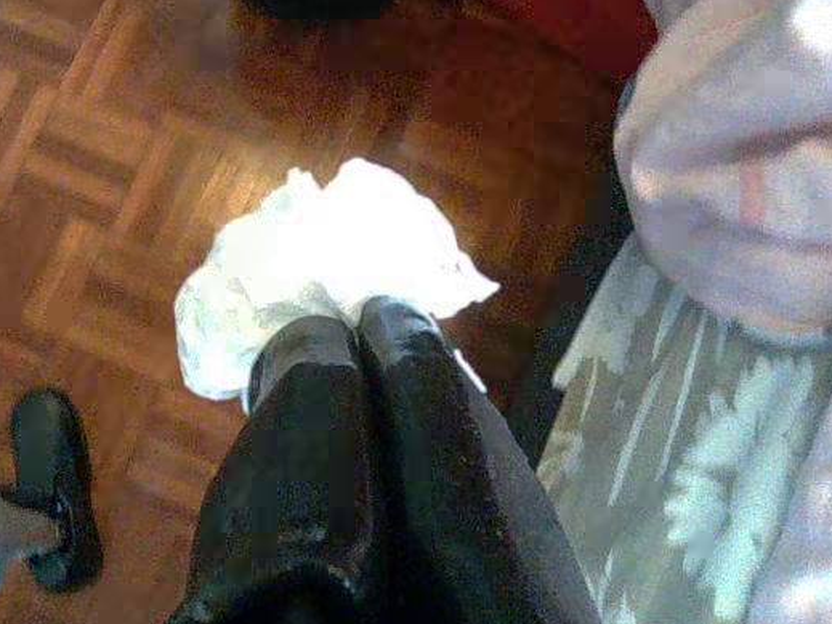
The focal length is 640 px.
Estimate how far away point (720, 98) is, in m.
0.24
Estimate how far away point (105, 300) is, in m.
0.68
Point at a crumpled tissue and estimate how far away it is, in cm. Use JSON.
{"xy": [311, 260], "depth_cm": 10.5}
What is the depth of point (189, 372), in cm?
10.7
